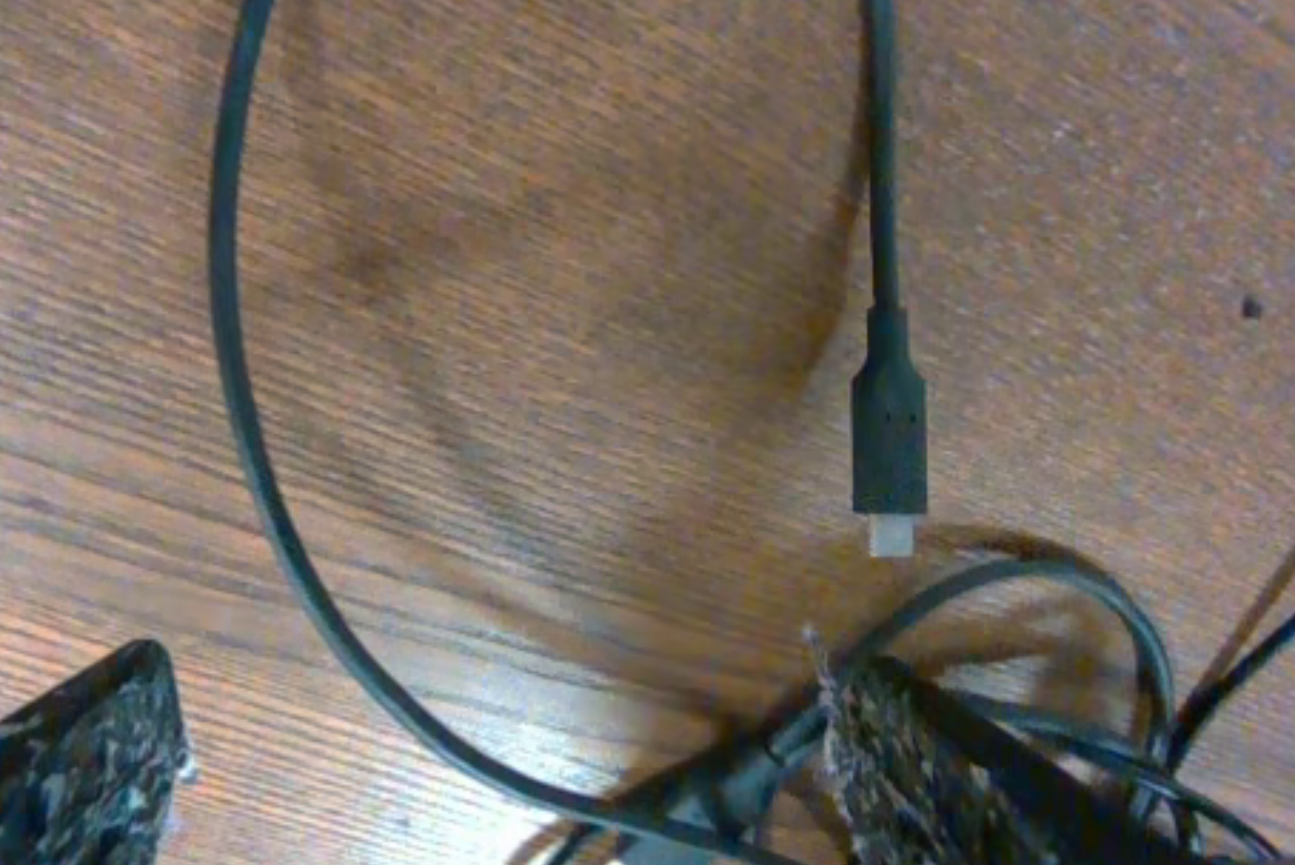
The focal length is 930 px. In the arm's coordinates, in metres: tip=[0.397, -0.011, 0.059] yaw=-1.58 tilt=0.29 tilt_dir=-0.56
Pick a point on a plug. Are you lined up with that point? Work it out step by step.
Plug: pixel (885, 383)
Where the gripper would land: (463, 485)
Offset right in the image: about 0.072 m
Offset up in the image: about 0.019 m
Image right, in the arm's axes = (cos(yaw), sin(yaw)) = (cos(-1.58), sin(-1.58)) = (-0.009, -1.000)
Image up, in the arm's axes = (-sin(yaw), cos(yaw)) = (1.000, -0.009)
Move = offset right * image right + offset up * image up = 0.072 * (-0.009, -1.000) + 0.019 * (1.000, -0.009) = (0.018, -0.072) m
Target = tip + move = (0.397, -0.011) + (0.018, -0.072) = (0.415, -0.083) m
Length of the move = sqrt(0.018^2 + (-0.072)^2) = 0.074 m
Lined up (within 0.02 m)? 0.074 >= 0.02, so no
